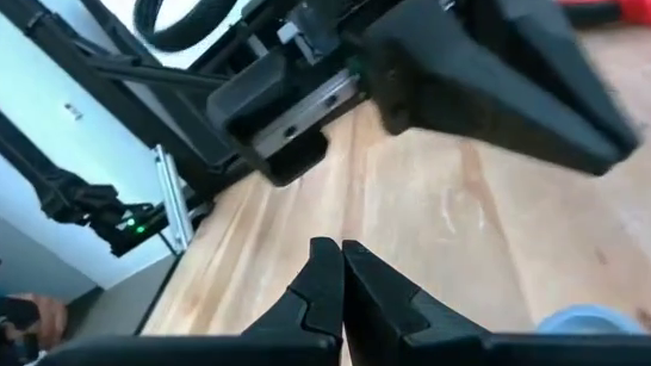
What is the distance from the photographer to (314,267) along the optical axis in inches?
3.34

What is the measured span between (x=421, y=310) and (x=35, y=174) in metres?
0.737

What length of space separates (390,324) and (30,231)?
3301 millimetres

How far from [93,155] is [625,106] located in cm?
266.7

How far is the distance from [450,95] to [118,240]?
65.5 centimetres

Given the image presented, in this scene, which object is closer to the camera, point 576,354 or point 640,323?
point 576,354

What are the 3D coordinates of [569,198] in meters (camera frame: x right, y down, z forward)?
(0.113, 0.007, 0.184)

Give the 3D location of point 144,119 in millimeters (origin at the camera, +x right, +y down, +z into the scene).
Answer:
(-237, -83, 496)

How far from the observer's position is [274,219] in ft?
1.233

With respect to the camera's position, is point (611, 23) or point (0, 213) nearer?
point (611, 23)

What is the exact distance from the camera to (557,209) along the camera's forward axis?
184 millimetres

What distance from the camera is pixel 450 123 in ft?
0.506

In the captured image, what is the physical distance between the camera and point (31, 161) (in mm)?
622

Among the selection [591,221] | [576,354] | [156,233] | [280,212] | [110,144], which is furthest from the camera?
[110,144]

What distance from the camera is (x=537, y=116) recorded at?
0.396ft

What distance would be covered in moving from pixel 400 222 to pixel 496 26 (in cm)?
13.8

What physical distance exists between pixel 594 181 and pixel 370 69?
122 mm

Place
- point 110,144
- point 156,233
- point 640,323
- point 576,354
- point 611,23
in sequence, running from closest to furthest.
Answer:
point 576,354, point 640,323, point 611,23, point 156,233, point 110,144

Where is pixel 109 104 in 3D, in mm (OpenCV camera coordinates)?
(-277, -101, 482)

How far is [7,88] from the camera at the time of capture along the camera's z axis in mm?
2109

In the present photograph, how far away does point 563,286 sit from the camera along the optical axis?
0.156m

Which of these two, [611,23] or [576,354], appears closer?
[576,354]

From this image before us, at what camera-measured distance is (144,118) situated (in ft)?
1.624
